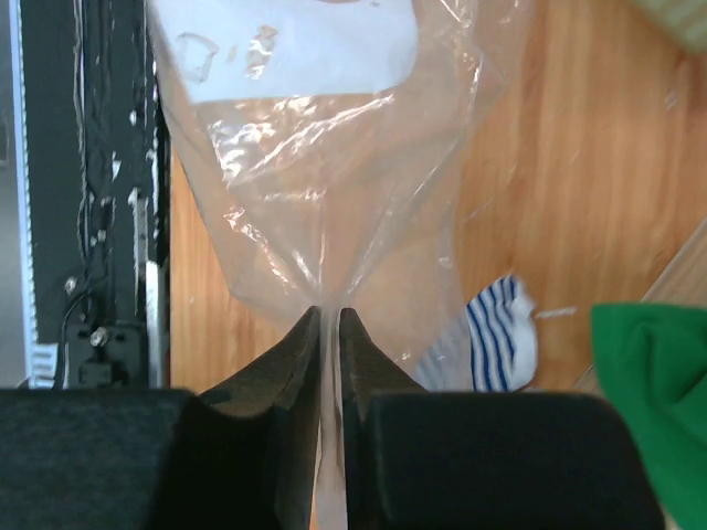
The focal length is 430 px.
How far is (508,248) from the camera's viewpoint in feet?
0.99

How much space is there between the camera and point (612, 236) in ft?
0.95

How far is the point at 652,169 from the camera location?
0.28 meters

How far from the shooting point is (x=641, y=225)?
0.29 metres

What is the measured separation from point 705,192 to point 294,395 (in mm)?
322

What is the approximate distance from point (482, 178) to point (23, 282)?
390mm

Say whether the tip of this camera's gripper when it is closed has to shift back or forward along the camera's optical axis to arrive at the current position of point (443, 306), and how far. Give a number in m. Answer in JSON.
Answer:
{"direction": "forward", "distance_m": 0.167}

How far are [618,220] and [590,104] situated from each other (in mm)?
80

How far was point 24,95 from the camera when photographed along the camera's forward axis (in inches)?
13.82

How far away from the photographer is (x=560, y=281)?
0.979ft

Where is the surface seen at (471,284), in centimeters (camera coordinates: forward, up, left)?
(30.9, -1.6, -8.7)

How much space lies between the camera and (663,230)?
0.28 m

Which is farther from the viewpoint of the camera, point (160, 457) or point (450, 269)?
point (450, 269)

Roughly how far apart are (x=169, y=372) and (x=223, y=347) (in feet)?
0.19

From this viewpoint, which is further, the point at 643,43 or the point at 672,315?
the point at 643,43

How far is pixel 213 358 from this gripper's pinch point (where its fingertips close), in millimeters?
233

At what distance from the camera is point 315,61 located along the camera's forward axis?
0.31 m

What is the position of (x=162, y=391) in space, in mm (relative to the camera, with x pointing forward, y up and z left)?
(34, -10, 15)

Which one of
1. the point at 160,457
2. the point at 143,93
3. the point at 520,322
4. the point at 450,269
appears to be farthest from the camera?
the point at 143,93

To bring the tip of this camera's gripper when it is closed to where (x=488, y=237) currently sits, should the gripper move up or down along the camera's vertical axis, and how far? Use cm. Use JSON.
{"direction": "up", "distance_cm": 3.7}

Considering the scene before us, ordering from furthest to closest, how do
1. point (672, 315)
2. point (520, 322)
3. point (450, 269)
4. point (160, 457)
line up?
point (450, 269) > point (520, 322) > point (672, 315) > point (160, 457)

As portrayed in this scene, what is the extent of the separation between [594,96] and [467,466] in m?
0.32

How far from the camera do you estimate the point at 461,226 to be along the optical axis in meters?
0.31

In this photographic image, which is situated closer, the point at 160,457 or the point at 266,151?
the point at 160,457

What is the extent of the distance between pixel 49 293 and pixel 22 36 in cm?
21.1

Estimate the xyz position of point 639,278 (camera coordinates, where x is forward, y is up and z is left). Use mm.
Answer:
(290, -11, -197)

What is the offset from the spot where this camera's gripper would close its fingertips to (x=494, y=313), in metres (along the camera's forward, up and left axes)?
(0.138, -0.015, -0.103)
